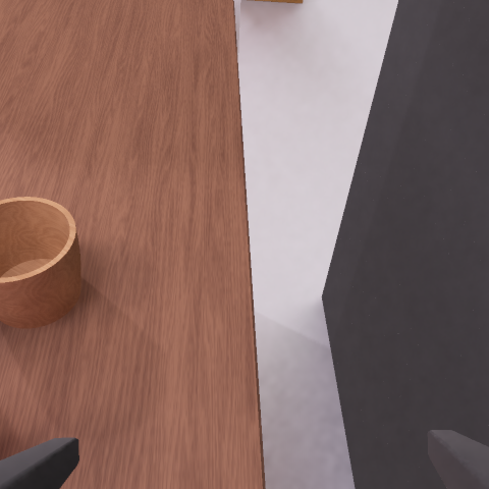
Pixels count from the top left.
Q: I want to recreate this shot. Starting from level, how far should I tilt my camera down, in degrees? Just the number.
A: 48
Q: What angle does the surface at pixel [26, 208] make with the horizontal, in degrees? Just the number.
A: 87
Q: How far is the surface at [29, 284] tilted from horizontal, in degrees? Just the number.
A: 88
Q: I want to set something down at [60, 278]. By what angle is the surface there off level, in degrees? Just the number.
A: 85
